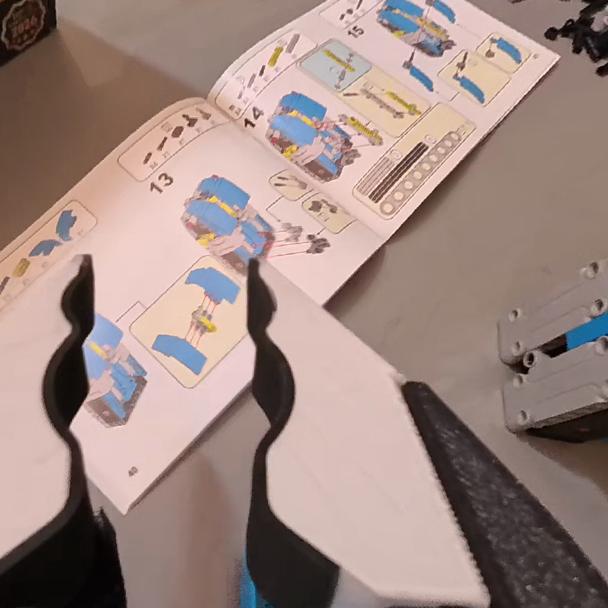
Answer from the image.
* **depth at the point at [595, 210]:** 35.0 cm
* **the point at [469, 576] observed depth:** 7.0 cm
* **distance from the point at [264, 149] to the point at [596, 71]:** 22.3 cm
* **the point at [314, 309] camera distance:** 11.6 cm
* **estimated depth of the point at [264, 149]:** 30.2 cm
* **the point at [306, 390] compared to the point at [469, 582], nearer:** The point at [469, 582]
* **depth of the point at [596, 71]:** 39.5 cm
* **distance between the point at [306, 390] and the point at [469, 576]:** 3.5 cm
